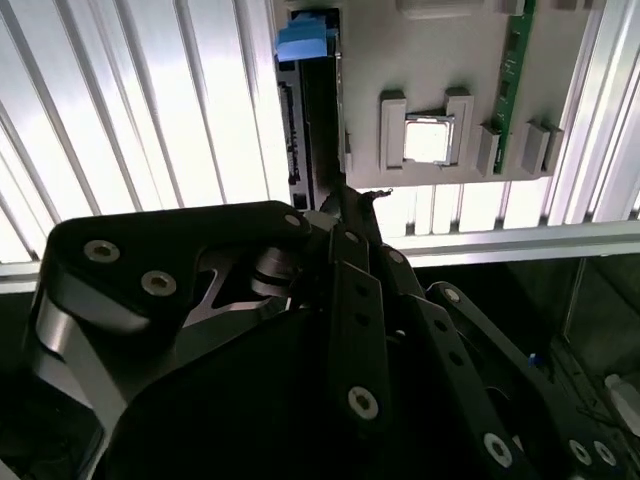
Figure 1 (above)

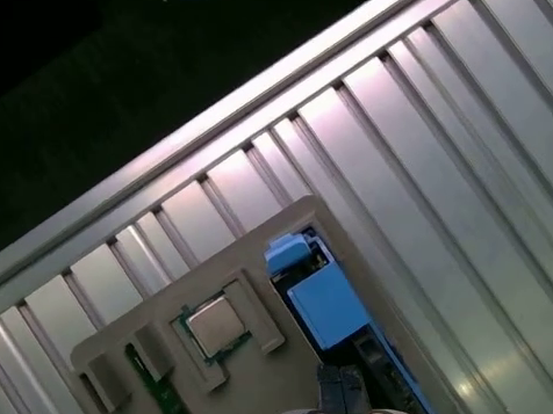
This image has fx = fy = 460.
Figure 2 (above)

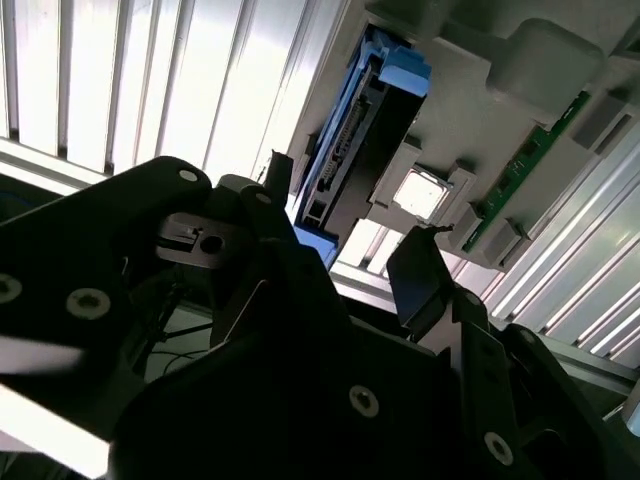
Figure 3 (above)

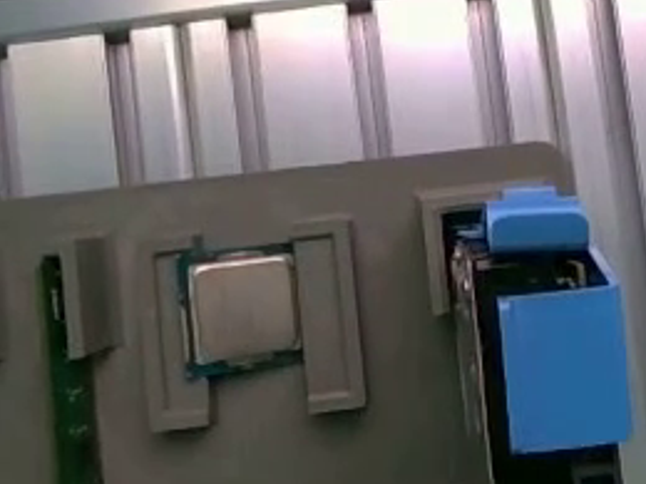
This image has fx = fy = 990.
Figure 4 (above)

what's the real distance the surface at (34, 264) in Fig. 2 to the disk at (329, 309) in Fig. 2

264mm

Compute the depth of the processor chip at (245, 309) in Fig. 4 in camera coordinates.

312mm

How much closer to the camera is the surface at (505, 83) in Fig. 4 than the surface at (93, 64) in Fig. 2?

887mm

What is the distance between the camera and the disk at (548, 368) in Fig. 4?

161mm

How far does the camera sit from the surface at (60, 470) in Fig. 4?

304mm

